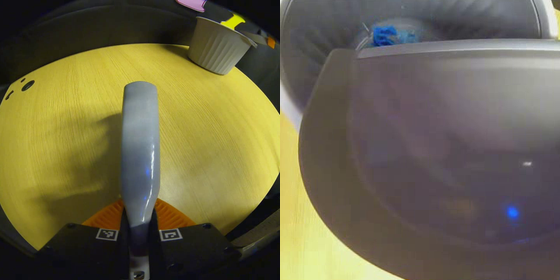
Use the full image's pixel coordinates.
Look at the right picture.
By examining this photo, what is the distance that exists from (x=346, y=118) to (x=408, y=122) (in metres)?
0.042

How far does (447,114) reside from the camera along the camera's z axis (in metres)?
0.170

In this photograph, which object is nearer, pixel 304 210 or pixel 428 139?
pixel 428 139

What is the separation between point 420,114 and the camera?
6.85 inches

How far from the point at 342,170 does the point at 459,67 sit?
0.100 meters

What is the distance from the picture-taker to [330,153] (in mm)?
161

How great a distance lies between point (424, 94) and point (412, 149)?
0.039 m

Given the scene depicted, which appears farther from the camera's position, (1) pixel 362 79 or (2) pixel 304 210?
(2) pixel 304 210

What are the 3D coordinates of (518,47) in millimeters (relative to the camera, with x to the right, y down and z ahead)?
(58, -64, 153)

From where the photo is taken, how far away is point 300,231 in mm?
408

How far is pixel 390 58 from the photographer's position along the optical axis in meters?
0.175

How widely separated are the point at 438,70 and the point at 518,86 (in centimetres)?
5.1

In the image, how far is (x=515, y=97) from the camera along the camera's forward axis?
0.158 meters

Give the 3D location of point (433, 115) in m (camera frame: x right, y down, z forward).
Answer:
(0.008, -0.017, 0.172)

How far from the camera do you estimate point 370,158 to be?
6.92 inches

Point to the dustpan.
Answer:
(489, 159)

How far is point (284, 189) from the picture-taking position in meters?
0.394

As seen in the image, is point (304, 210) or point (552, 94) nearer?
point (552, 94)
